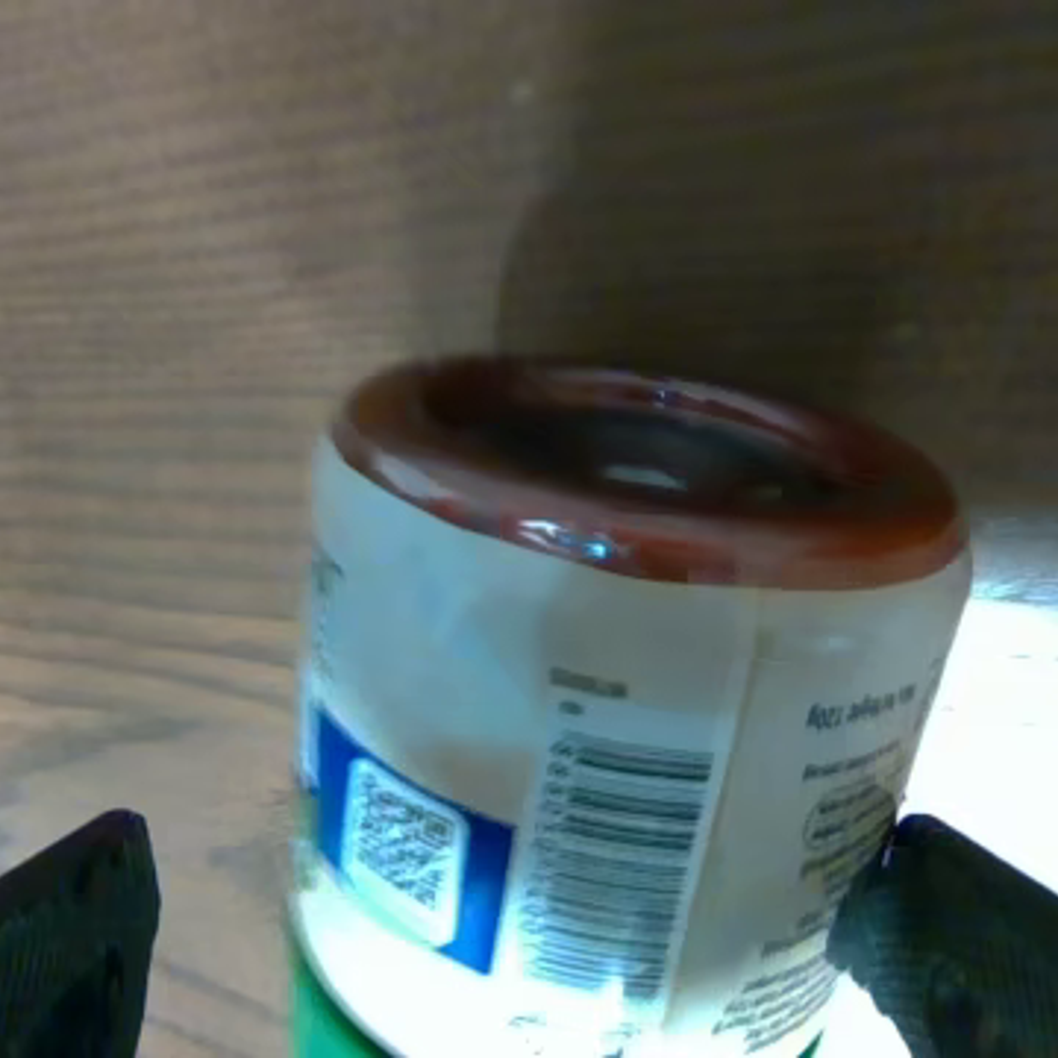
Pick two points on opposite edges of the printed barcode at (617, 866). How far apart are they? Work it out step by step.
True size ≈ 1.2 cm
Edges: (536, 850), (688, 880)
Size in the image = √((688 - 536)² + (880 - 850)²) = 155 px
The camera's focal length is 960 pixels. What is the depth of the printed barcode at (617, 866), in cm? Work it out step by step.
Distance = focal length · true size / size in the image = 960 · 1.2 / 155 = 7.4 cm
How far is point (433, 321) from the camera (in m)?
0.140
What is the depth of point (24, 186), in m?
0.161
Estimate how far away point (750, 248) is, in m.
0.120
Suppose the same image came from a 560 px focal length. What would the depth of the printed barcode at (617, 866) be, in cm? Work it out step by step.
Distance = focal length · true size / size in the image = 560 · 1.2 / 155 = 4.3 cm
